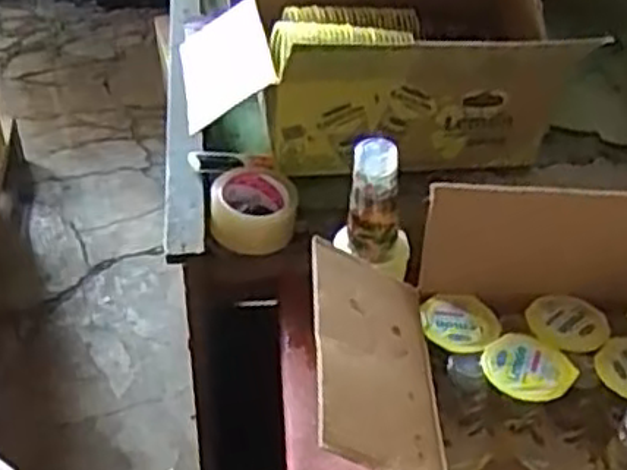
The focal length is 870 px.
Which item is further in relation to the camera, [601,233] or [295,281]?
[295,281]

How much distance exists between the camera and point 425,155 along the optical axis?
3.509ft

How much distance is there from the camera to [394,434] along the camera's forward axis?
66.7 centimetres

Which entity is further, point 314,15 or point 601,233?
point 314,15

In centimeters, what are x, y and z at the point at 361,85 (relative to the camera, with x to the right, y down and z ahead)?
(5.2, -16.4, 97.2)

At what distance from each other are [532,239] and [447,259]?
3.06 inches

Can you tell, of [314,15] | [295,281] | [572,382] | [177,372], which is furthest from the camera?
[177,372]

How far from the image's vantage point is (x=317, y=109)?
0.991 meters

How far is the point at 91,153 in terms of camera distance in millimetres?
2222

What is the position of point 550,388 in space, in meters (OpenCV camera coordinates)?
(0.202, 0.132, 0.746)

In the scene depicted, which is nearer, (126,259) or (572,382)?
(572,382)

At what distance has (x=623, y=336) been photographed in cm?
79.5

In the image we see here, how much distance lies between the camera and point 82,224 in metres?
2.055

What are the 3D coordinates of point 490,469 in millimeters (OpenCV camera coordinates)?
(168, 224, 826)

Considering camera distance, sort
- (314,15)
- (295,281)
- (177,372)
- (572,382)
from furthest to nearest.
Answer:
(177,372) → (314,15) → (295,281) → (572,382)

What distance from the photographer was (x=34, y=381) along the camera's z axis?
1698mm

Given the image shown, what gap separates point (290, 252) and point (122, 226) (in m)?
1.130

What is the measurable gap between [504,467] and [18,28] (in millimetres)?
2336

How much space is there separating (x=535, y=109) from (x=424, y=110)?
0.134 m

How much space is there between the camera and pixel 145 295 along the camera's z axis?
75.04 inches

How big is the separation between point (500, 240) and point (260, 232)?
287 millimetres

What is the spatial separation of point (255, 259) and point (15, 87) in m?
1.699

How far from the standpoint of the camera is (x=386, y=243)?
0.858 metres
